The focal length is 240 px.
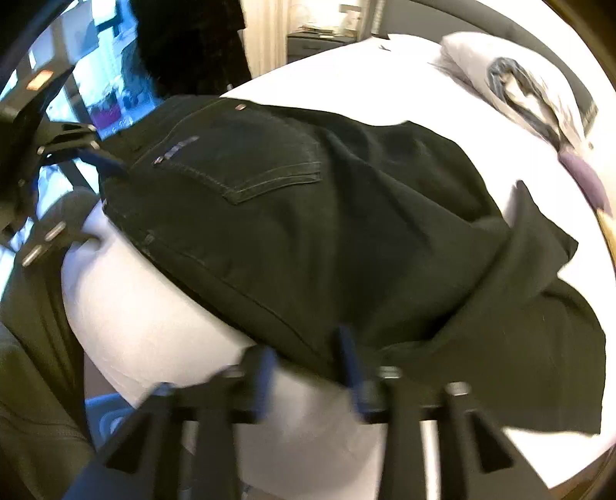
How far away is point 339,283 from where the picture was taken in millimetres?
133

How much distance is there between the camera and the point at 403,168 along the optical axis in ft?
0.58

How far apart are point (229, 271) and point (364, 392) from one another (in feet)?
0.31

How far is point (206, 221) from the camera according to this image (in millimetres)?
143

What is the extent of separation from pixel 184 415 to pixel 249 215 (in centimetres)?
11.9

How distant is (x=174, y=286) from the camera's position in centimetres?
13.9

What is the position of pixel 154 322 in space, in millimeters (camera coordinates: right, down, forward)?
(-101, 39, 127)

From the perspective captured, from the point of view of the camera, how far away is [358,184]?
161mm

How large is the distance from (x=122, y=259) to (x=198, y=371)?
0.359 ft

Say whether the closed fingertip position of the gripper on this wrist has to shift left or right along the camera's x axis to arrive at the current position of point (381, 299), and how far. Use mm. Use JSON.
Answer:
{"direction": "right", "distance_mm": 40}

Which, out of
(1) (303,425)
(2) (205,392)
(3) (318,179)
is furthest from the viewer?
(3) (318,179)

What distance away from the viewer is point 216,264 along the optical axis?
128 millimetres

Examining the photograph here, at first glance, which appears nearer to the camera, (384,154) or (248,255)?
(248,255)

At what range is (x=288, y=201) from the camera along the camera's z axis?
0.15 m

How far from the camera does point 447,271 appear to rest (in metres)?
0.13

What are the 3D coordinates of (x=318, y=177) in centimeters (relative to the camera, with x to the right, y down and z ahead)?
(0.8, -6.3, 16.5)

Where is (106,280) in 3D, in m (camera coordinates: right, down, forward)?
(-0.159, 0.013, 0.135)

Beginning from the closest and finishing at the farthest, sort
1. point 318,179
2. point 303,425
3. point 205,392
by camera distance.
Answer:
1. point 205,392
2. point 303,425
3. point 318,179

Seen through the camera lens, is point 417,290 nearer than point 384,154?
Yes

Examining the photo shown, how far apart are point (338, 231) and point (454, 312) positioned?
0.301ft

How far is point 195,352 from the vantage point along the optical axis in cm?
12.2

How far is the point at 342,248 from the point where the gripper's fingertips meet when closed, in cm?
5.2

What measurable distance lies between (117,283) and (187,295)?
67 millimetres

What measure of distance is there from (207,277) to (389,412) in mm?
113

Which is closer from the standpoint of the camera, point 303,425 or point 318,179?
point 303,425

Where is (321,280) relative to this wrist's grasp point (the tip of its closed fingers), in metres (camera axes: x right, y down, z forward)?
(0.006, -0.027, 0.003)

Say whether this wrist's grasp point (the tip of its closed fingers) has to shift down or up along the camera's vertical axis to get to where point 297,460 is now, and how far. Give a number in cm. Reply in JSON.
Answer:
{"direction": "down", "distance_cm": 7.4}
